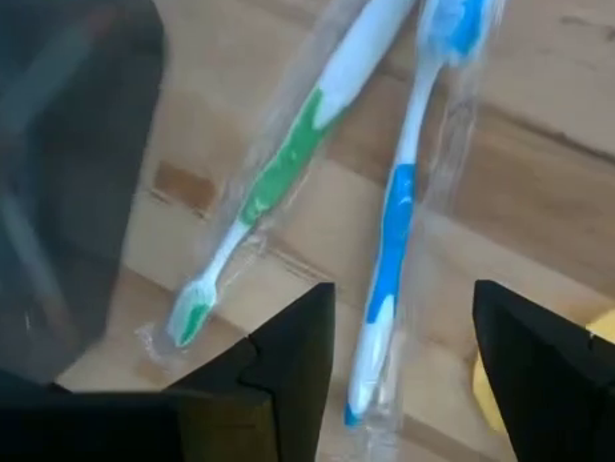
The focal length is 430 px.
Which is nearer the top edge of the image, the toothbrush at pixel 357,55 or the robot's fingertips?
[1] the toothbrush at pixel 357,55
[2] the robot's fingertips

[1]

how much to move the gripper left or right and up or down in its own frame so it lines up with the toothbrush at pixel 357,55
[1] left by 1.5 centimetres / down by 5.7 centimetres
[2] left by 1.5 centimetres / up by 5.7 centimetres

[2]

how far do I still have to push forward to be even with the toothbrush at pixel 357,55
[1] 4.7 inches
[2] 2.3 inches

[2]

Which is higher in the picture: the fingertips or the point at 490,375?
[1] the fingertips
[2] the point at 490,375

[1]

